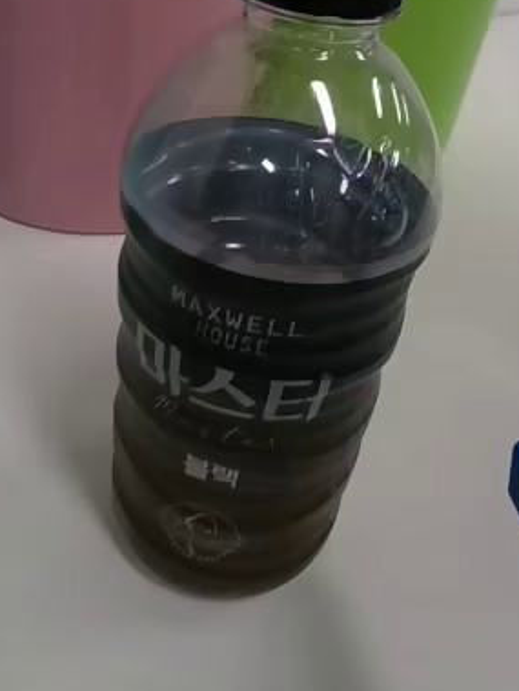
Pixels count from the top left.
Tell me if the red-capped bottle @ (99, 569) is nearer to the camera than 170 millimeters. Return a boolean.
I don't see the red-capped bottle anywhere in the frame.
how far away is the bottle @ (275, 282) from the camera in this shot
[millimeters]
approx. 130 millimeters
